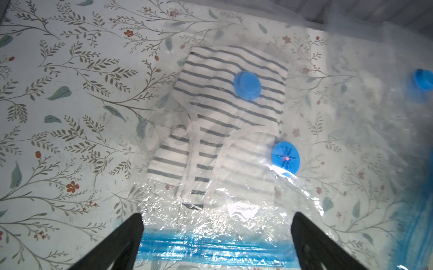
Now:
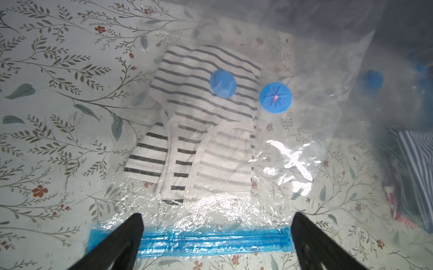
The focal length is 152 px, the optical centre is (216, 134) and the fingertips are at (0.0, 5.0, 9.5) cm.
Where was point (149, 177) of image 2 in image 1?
[170, 180]
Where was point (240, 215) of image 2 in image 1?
[262, 225]
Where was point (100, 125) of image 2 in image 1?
[126, 126]
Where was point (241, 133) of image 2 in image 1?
[265, 138]
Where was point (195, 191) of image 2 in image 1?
[216, 197]
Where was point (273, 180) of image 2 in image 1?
[299, 190]
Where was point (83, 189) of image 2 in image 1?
[109, 187]
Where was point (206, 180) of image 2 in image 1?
[226, 186]
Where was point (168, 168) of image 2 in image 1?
[189, 171]
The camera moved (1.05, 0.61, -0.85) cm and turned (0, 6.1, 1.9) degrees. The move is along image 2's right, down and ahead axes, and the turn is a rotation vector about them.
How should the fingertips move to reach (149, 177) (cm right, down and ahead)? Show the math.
Match in image 1: (170, 180)
Lens distortion: small
Without the rotation = (170, 180) rotated by (0, -6.1, -1.9) degrees = (153, 184)
Disparity in y = 184 - 177 = 7 px, too small to triangulate
Depth by eye ~ 22.8 cm
Right of the camera ~ -10.1 cm
Down from the camera ~ 6.1 cm
From the fingertips = (right, down, depth) - fingertips = (-10.1, 6.1, 22.8) - (0.0, 5.0, 9.5) = (-10.1, 1.1, 13.3) cm
Would the fingertips close on that exact spot? no
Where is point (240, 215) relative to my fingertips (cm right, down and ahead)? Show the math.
Match in image 1: (262, 225)
Lens distortion: small
Without the rotation = (262, 225) rotated by (0, -6.1, -1.9) degrees = (248, 221)
Disparity in x = 248 - 240 = 8 px, too small to triangulate
Depth by eye ~ 24.9 cm
Right of the camera ~ 3.9 cm
Down from the camera ~ 12.4 cm
From the fingertips = (right, down, depth) - fingertips = (3.9, 12.4, 24.9) - (0.0, 5.0, 9.5) = (3.9, 7.4, 15.4) cm
Would the fingertips close on that exact spot? no
